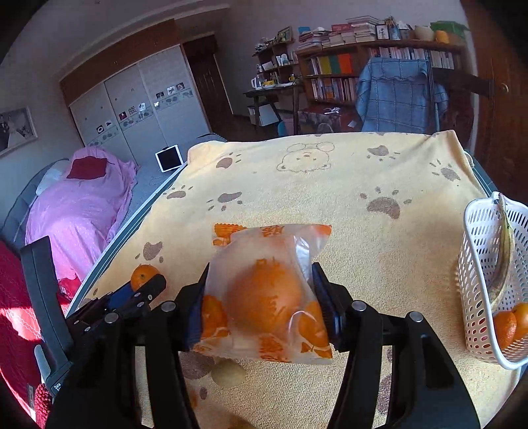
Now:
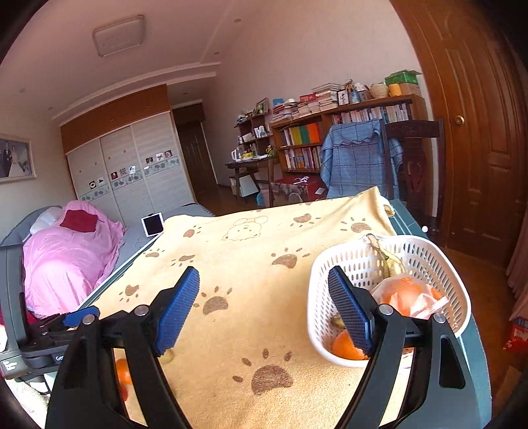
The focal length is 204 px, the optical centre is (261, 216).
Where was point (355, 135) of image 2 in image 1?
[398, 72]
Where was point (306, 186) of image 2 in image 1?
[339, 117]
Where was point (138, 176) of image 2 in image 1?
[148, 112]
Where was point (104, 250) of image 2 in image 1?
[115, 193]
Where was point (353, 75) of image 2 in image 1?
[394, 13]
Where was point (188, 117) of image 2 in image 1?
[200, 49]
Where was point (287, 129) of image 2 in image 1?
[315, 57]
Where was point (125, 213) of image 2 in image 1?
[136, 150]
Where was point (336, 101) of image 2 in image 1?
[374, 34]
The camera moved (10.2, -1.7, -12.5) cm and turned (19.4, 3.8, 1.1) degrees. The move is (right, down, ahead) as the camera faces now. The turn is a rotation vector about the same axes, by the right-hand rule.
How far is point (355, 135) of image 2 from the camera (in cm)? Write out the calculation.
In image 1: (398, 72)
Lens distortion: too large to triangulate
Depth ≈ 114.1 cm
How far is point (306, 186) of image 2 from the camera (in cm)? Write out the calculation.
In image 1: (339, 117)
Lens distortion: too large to triangulate
Depth ≈ 159.8 cm
